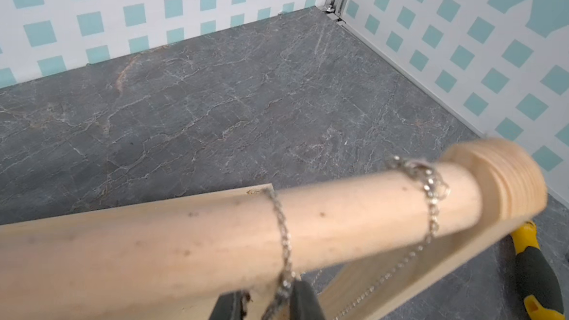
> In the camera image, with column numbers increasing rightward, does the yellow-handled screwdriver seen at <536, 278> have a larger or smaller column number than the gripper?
larger
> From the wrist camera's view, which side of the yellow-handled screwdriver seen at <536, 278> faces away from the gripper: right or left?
right
